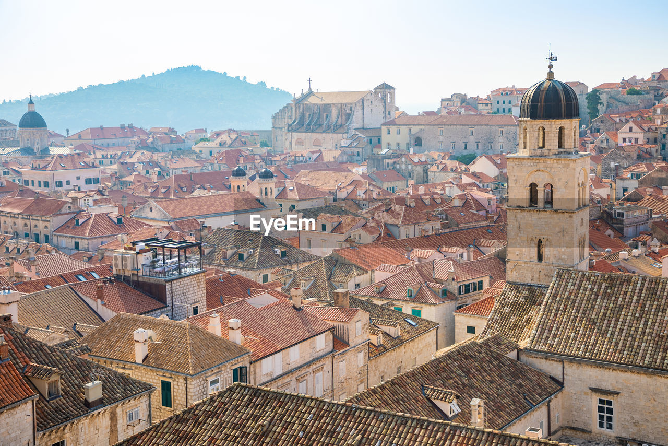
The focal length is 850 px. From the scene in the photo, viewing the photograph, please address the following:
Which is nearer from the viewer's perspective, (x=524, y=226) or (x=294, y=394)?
(x=294, y=394)

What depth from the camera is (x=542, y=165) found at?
35000mm

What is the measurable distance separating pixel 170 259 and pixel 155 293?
9.20 ft

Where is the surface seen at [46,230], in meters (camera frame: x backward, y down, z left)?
(-78.19, 0.70, 26.50)

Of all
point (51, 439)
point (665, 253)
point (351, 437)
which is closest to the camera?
point (351, 437)

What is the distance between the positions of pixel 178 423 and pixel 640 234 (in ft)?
183

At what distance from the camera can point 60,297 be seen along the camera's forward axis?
38.4 m

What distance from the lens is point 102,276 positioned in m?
46.3

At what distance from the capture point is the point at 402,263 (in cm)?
5888

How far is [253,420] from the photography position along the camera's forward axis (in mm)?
20953

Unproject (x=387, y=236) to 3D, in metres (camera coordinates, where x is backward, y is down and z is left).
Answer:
(-70.81, 1.16, -4.47)

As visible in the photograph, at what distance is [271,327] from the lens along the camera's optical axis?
3397cm

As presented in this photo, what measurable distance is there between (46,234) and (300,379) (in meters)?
51.8

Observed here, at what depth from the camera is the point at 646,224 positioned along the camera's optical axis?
7050 cm

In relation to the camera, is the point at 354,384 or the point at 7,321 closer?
the point at 7,321

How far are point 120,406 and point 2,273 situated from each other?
103ft

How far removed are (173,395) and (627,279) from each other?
16458 millimetres

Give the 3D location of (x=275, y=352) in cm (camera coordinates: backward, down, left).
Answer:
(-3203, 488, 222)

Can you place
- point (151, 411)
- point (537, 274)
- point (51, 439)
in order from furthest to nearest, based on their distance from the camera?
point (537, 274), point (151, 411), point (51, 439)

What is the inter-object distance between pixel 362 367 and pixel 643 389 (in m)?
12.8

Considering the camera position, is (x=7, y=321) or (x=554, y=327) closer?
(x=7, y=321)

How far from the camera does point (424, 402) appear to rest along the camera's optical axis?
2642 cm

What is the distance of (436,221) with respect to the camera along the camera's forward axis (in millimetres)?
75000
